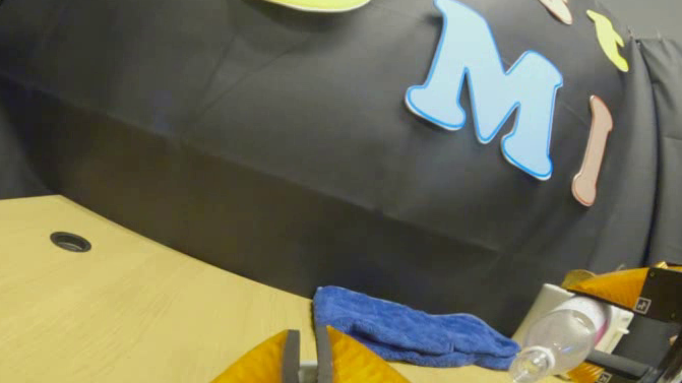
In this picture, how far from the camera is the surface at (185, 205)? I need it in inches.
18.5 in

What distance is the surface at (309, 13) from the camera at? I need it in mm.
486 mm

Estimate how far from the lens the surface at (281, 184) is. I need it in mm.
494 mm

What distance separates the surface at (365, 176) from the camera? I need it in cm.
52.2 cm

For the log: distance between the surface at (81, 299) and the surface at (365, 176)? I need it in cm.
43.8 cm

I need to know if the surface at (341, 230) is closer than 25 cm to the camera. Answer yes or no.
no

